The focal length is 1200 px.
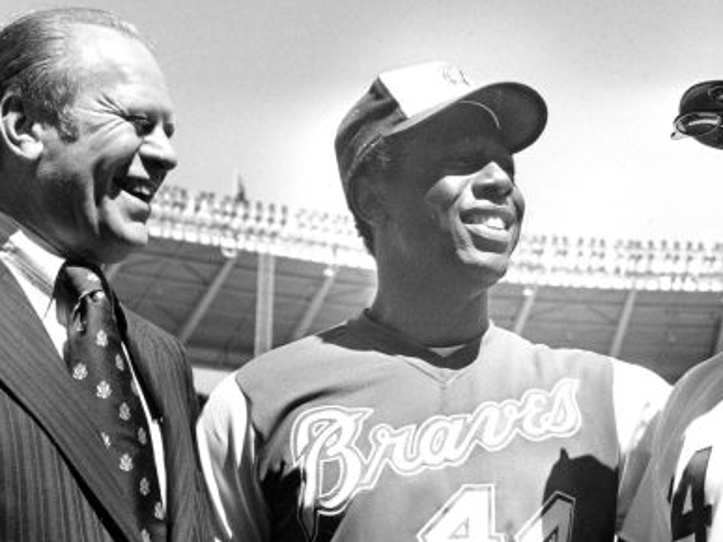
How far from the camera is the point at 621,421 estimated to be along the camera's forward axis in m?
2.35

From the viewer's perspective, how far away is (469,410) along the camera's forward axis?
2.29 metres

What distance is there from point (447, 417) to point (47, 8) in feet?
3.36

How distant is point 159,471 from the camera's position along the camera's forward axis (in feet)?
5.92

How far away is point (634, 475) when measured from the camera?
7.59 feet

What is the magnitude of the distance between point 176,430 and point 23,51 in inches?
24.5

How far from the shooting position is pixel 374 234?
2.70m

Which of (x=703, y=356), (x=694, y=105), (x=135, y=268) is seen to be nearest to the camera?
(x=694, y=105)

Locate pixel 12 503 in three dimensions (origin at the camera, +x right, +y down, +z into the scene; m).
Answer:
(-0.45, 0.30, 1.55)

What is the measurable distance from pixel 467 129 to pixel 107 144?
3.06ft

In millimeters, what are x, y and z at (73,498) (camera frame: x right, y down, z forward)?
(-381, 300, 1594)

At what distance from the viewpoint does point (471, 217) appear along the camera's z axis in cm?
242

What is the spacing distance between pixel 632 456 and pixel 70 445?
117 cm

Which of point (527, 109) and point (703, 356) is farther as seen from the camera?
point (703, 356)

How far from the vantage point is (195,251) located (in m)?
17.6

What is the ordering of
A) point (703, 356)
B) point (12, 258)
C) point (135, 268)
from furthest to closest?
point (703, 356) → point (135, 268) → point (12, 258)

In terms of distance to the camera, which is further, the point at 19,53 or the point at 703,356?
the point at 703,356

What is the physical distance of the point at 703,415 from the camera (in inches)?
84.7

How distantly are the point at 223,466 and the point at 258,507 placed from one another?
0.11 m

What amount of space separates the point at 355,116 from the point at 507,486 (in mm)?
916

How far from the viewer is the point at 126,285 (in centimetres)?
1727

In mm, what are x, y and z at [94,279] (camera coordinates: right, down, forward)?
(-408, 13, 1841)

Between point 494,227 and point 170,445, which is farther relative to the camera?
point 494,227
